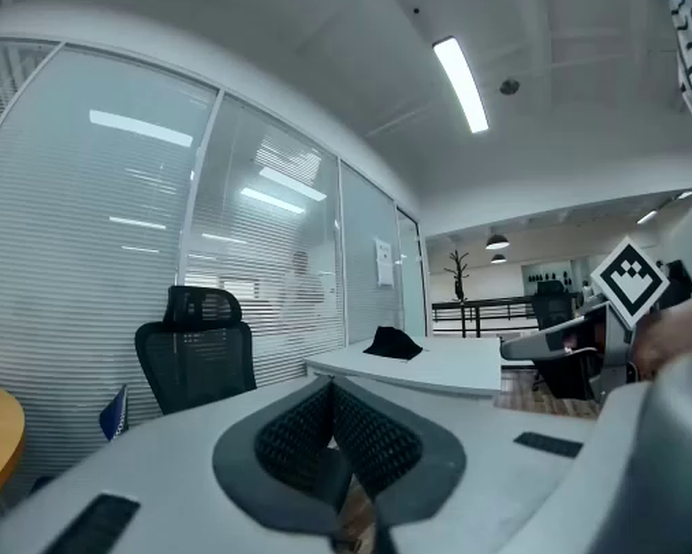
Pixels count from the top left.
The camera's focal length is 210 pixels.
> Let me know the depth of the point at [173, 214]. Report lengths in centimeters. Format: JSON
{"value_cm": 72}
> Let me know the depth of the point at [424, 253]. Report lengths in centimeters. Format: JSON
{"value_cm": 322}
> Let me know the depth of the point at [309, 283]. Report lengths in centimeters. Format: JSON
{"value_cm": 132}
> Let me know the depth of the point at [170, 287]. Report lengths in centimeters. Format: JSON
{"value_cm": 60}
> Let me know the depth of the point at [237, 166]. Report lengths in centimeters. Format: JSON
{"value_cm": 99}
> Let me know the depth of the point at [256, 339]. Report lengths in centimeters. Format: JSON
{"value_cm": 98}
